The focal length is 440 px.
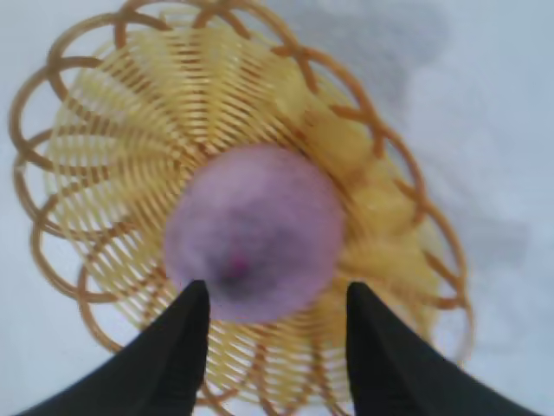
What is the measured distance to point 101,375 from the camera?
76mm

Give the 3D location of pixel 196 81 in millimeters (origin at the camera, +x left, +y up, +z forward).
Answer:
(30, 42, 161)

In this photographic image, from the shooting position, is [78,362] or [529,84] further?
[78,362]

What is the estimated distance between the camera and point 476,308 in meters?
0.184

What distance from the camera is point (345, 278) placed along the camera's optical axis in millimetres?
174

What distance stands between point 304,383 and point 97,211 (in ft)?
0.355

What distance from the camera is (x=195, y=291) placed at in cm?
11.1

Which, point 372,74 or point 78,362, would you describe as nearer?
point 372,74

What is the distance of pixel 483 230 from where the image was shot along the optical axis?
0.176 m

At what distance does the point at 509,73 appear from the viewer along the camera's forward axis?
0.160 m

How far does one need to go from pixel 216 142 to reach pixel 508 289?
13.0 centimetres

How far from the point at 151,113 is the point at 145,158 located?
0.018 m

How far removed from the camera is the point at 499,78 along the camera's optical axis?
0.161 meters

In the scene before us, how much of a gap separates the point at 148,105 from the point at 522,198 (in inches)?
5.77

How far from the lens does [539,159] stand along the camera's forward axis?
0.547 feet

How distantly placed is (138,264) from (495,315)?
148 mm

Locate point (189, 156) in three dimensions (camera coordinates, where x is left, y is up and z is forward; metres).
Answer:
(0.035, 0.016, 0.170)

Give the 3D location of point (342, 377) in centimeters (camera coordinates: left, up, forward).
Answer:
(-2.5, -7.1, 17.7)

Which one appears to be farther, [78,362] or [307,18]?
[78,362]

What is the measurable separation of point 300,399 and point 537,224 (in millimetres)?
114

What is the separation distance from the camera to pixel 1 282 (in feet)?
0.692
